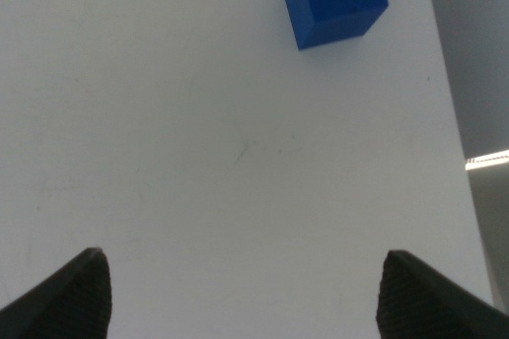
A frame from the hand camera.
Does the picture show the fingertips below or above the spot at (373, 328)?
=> Above.
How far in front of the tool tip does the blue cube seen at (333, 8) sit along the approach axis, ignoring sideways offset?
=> 7.7 inches.
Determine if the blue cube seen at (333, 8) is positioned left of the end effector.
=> No.
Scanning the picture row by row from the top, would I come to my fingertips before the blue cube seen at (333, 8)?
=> No.
